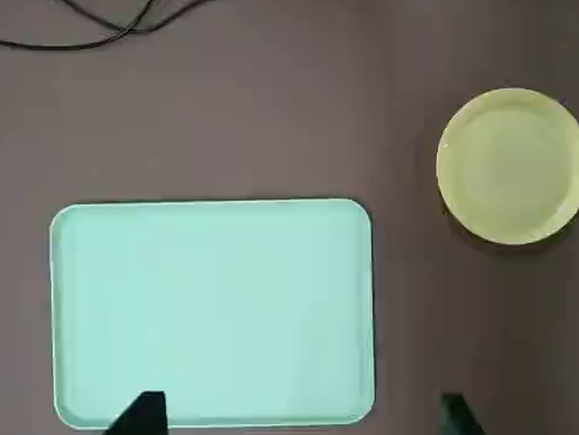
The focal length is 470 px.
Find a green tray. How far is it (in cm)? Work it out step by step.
Position in the image: (231, 307)
Edge pixels: (53, 317), (371, 311)
Span in the image = sqrt((371 - 53)^2 + (317 - 311)^2) = 318 px
Physical span ≈ 38.2 cm
Depth = focal length * physical span / span in the image = 470 * 38.2 / 318 = 56.5 cm
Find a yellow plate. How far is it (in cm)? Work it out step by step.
Position in the image: (512, 152)
Edge pixels: (513, 89), (513, 244)
Span in the image = 244 - 89 = 155 px
Physical span ≈ 18.5 cm
Depth = focal length * physical span / span in the image = 470 * 18.5 / 155 = 56.1 cm
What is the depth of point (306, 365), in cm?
55.6
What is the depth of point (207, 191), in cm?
55.8
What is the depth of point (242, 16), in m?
0.563
